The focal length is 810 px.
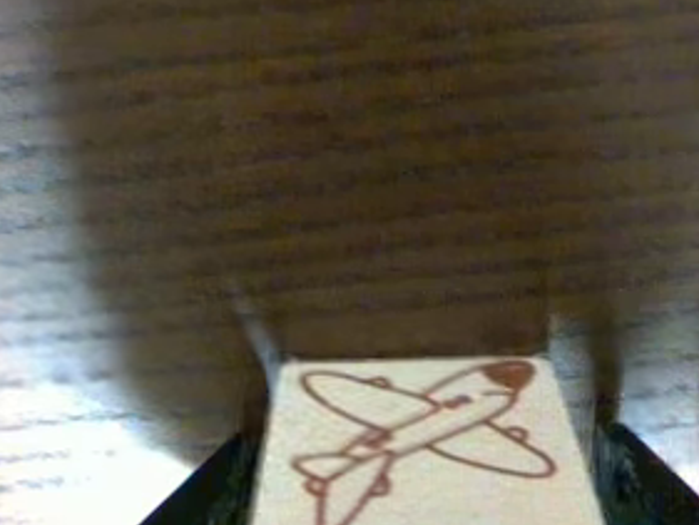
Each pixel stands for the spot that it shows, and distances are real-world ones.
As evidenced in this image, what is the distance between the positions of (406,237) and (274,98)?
2.0 centimetres

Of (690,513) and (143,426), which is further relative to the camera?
(143,426)

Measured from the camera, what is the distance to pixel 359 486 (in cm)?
7.4

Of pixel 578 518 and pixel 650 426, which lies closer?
pixel 578 518

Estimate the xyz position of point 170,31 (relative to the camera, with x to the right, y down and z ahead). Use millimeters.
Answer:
(-16, -22, 75)

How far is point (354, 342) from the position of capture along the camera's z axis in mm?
91

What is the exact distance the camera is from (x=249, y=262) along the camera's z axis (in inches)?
3.40

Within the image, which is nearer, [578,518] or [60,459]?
[578,518]

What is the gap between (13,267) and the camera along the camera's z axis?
0.287 ft

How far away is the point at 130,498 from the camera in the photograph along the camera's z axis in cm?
10.2

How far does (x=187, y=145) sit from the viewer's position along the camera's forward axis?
80 millimetres

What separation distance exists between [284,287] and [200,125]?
0.019m

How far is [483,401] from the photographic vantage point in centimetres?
8.4

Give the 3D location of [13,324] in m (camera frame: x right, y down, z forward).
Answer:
(-0.036, 0.006, 0.091)

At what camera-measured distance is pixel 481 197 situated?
8.2 cm

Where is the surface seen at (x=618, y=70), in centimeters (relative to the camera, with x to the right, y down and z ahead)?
(2.6, -1.9, 7.5)

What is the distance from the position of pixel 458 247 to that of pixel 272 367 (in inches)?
0.99

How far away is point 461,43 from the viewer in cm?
7.4

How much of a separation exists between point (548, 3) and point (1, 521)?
3.47 inches

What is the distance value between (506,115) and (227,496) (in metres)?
0.045

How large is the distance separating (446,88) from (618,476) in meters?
0.043
